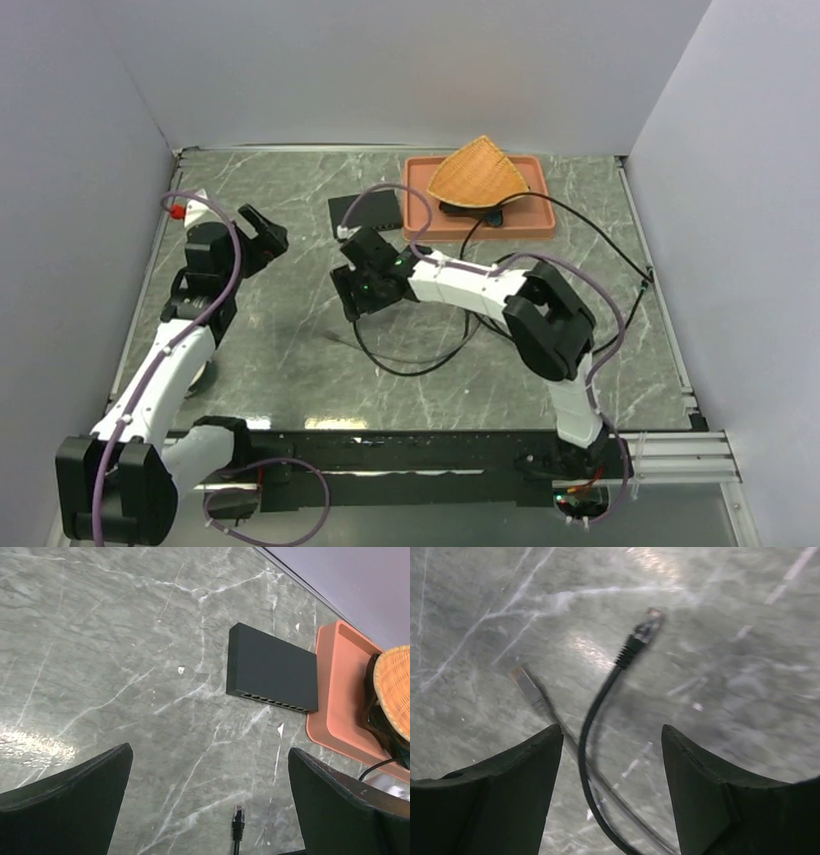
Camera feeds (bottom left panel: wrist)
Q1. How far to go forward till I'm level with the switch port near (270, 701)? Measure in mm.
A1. 202 millimeters

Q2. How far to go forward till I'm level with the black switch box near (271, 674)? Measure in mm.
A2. 227 millimeters

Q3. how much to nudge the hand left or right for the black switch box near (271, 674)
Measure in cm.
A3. right by 7.7 centimeters

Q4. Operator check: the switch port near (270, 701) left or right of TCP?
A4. right

